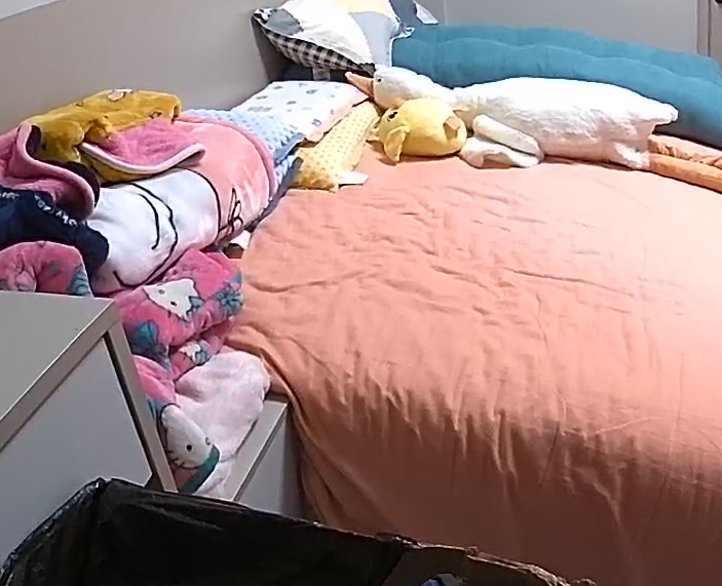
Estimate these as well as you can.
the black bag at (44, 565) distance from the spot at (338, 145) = 118.5 cm.
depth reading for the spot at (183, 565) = 37.7 cm.
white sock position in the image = White sock not found.
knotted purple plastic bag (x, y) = Can't see any knotted purple plastic bag.
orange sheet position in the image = (608, 352)
